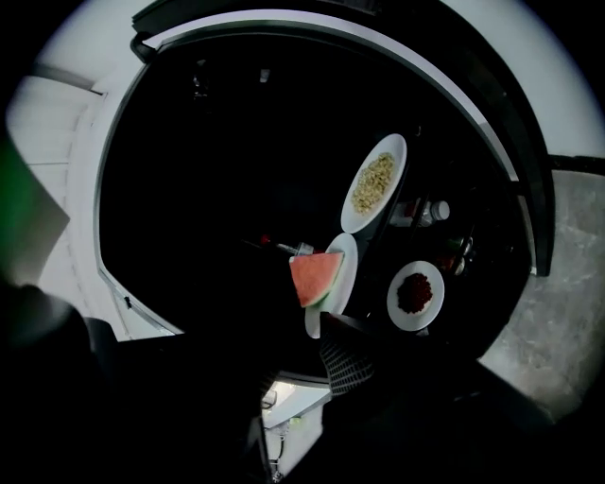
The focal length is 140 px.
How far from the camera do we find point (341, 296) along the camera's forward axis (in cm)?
15.5

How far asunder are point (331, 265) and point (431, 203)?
0.891 ft

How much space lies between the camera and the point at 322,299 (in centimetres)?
19.8

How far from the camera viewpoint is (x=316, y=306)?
204 mm

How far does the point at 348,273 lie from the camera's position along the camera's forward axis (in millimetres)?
160

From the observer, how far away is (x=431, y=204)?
243mm

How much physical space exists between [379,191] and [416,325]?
27.1 centimetres

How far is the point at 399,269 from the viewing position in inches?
13.46

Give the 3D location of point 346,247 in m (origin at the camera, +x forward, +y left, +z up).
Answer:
(0.188, -0.058, -0.006)

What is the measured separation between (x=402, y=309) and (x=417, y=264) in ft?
0.355

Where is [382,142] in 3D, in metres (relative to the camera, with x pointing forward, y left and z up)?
(0.170, -0.116, 0.149)

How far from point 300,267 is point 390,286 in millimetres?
277

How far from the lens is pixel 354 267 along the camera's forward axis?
149 millimetres

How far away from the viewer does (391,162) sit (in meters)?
0.142

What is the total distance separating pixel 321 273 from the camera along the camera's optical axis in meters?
0.192

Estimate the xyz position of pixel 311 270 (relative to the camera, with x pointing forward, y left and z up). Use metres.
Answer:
(0.196, -0.011, -0.039)
